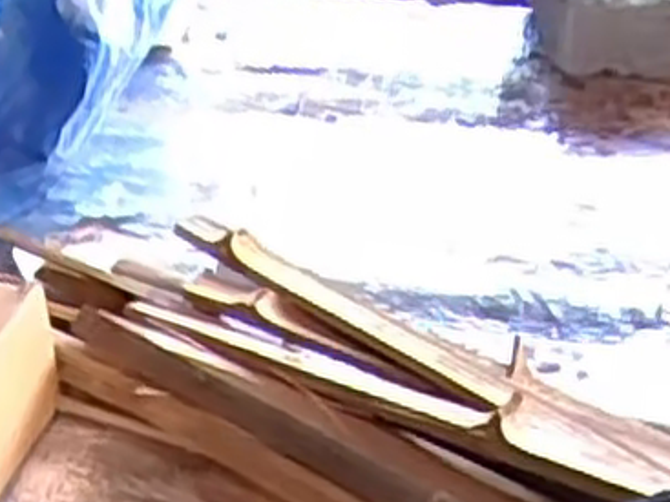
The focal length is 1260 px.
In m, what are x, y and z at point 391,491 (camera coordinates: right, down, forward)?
(0.031, 0.134, 0.714)

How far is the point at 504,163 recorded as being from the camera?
103.0 cm

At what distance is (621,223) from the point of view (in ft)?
3.081

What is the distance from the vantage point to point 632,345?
2.824ft

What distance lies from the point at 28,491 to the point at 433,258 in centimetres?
32.9

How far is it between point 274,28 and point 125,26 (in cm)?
25.5

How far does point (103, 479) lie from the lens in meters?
0.785

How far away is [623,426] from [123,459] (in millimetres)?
306

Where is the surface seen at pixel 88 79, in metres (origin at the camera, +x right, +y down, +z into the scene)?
(-0.192, -0.134, 0.967)

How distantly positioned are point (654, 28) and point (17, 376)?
62.5 cm

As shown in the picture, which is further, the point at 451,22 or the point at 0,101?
the point at 451,22

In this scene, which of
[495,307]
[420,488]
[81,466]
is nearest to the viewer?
[420,488]

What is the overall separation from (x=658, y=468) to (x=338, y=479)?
17.4 centimetres

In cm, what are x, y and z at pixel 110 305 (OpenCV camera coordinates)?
(-15.4, 3.8, 86.0)

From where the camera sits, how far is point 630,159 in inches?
40.46

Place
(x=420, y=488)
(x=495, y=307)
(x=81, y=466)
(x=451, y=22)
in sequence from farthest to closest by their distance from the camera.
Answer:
1. (x=451, y=22)
2. (x=495, y=307)
3. (x=81, y=466)
4. (x=420, y=488)

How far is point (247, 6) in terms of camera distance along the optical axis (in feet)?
4.165

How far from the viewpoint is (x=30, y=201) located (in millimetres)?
991

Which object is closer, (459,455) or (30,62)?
(459,455)

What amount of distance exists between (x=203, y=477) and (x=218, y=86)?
0.489 m

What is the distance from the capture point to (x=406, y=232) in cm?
92.6

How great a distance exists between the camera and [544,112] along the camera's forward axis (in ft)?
3.664

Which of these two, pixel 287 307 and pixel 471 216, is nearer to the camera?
pixel 287 307
